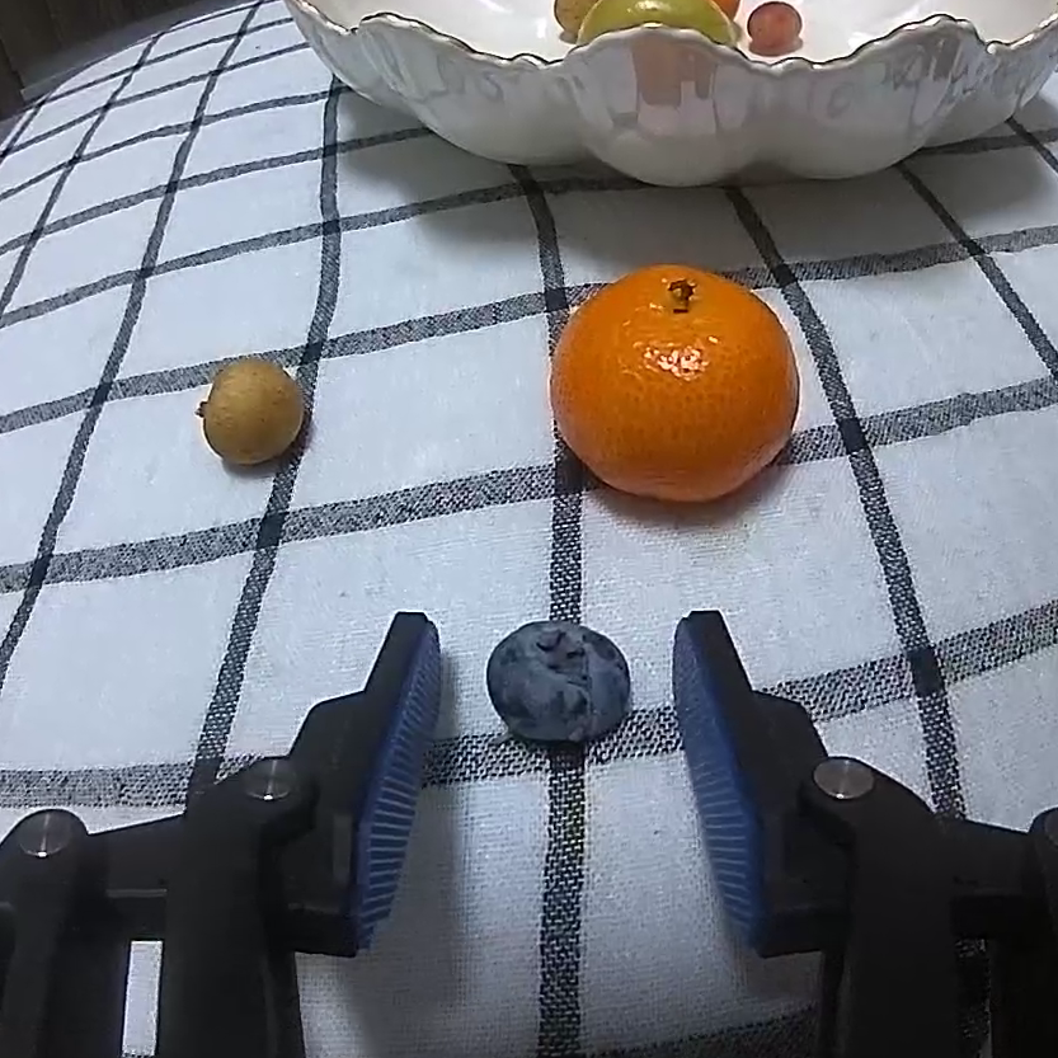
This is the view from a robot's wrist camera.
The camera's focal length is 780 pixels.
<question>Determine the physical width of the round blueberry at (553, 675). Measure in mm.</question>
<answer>22 mm.</answer>
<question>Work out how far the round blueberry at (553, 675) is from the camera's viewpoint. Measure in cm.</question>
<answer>11.3 cm.</answer>
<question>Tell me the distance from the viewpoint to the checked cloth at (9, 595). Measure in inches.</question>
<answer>5.7 in.</answer>
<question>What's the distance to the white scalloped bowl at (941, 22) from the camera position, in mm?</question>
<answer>131 mm.</answer>
